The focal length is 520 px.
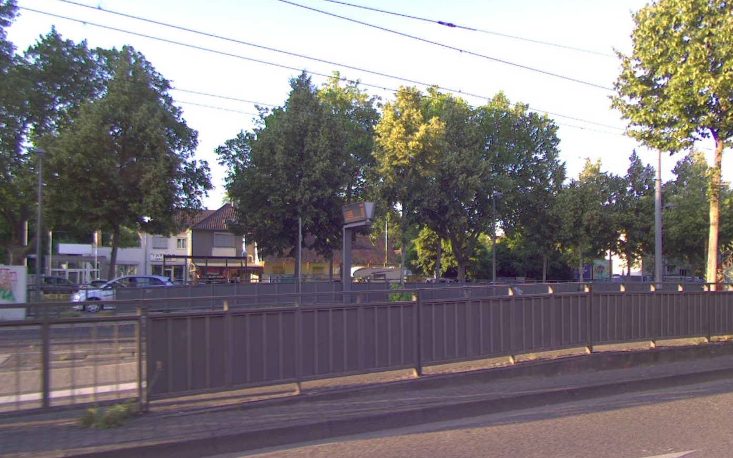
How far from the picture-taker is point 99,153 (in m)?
24.6

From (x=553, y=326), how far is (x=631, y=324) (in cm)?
167

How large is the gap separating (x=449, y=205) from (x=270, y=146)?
1170 cm

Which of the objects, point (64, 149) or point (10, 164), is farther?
point (10, 164)

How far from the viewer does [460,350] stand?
6.08 metres

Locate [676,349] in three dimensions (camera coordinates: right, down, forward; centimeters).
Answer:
(479, 179, 776)

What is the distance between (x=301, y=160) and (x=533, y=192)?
65.3ft

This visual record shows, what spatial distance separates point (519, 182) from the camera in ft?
147

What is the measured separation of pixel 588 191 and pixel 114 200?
72.4 feet

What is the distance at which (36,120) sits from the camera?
109 feet

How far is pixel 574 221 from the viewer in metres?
23.8

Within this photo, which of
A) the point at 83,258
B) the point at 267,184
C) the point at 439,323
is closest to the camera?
the point at 439,323

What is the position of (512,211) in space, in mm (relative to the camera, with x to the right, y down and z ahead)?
(12804, -1423, 45151)

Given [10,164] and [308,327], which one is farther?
[10,164]

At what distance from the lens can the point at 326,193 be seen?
1194 inches

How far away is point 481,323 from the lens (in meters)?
6.28

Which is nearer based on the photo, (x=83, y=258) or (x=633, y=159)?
(x=633, y=159)

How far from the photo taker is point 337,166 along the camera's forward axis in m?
29.0

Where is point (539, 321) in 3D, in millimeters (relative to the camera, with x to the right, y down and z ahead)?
(2303, 1183, 6764)

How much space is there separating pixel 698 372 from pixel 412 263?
56.5 metres

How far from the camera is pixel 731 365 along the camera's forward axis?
7.45 metres

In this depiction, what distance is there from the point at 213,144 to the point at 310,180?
1189cm

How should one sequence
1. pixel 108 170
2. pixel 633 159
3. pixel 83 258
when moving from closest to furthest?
pixel 108 170 < pixel 633 159 < pixel 83 258
